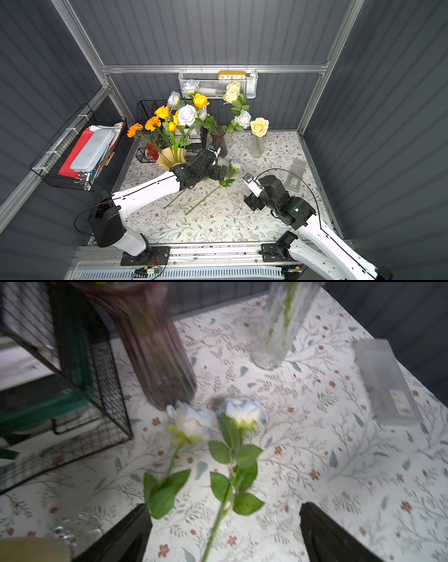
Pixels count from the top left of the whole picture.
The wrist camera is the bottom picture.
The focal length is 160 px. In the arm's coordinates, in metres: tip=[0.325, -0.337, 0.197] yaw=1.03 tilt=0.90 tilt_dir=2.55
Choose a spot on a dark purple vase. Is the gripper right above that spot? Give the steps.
Dark purple vase: at (158, 354)
Where the gripper would land: (217, 503)
Gap right in the image ~ -0.083 m
Gap up in the image ~ 0.169 m
Image right, in the arm's axes = (cos(yaw), sin(yaw)) = (cos(1.03), sin(1.03)) = (0.515, 0.857)
Image up, in the arm's axes = (-sin(yaw), cos(yaw)) = (-0.857, 0.515)
Move = gap right * image right + gap up * image up = -0.083 * (0.515, 0.857) + 0.169 * (-0.857, 0.515) = (-0.188, 0.016) m
New position = tip + move = (0.325, -0.337) + (-0.188, 0.016) = (0.137, -0.321) m
Distance to move = sqrt((-0.188)**2 + 0.016**2) = 0.189 m
Lined up (within 0.02 m)? 0.189 >= 0.02, so no
